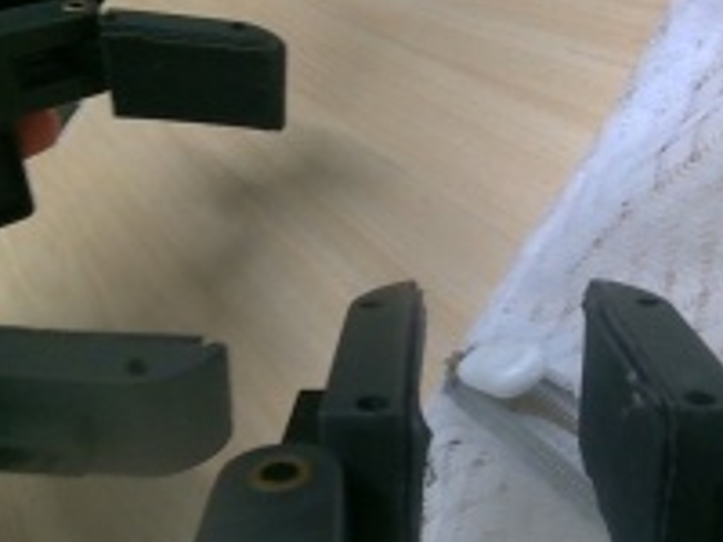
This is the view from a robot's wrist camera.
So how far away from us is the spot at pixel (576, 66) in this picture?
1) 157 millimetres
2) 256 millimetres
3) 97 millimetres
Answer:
1
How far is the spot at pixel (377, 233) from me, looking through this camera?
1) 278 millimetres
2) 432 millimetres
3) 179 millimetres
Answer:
3
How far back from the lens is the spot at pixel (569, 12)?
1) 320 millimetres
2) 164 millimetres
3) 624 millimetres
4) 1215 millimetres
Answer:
2
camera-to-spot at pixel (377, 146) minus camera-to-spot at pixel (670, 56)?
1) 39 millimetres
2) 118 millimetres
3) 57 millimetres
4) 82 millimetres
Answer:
3
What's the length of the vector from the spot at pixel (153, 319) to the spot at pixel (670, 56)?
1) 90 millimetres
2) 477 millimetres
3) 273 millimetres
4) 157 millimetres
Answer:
4
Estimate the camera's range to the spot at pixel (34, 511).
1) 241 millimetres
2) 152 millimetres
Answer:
1
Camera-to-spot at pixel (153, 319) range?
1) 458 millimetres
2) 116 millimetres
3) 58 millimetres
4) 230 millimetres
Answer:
4
